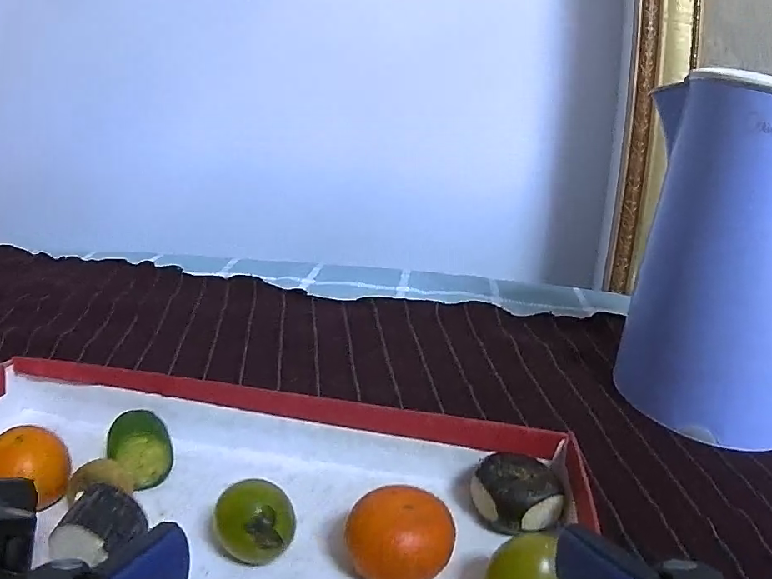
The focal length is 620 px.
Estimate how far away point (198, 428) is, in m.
0.307
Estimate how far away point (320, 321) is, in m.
0.473
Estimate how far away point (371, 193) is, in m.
0.816
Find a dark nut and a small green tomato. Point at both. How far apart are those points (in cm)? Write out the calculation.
Dark nut: at (518, 491), depth ≈ 25.5 cm
Small green tomato: at (524, 577), depth ≈ 20.5 cm
Difference in the image plane ≈ 2.3 cm
Depth difference = 25.5 - 20.5 = 5.0 cm
Distance = sqrt(difference in the image plane^2 + depth difference^2) = sqrt(2.3^2 + 5.0^2) = 5.5 cm
